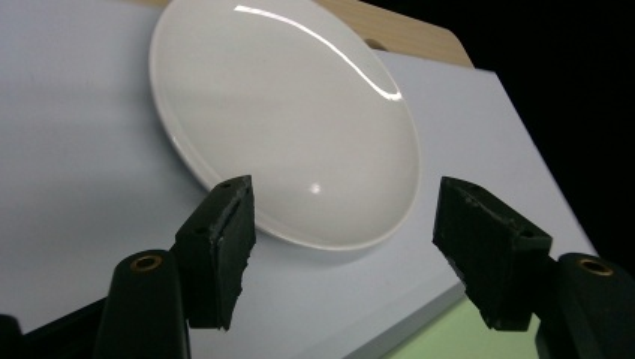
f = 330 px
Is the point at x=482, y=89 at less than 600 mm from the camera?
yes
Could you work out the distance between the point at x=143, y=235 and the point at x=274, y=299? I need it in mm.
73 mm
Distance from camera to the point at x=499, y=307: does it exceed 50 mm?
yes
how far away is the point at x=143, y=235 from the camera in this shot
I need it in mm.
146 mm
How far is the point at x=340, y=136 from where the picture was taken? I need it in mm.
244 mm
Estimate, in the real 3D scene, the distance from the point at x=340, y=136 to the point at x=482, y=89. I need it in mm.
309 mm
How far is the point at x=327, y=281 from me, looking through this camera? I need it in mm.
194 mm
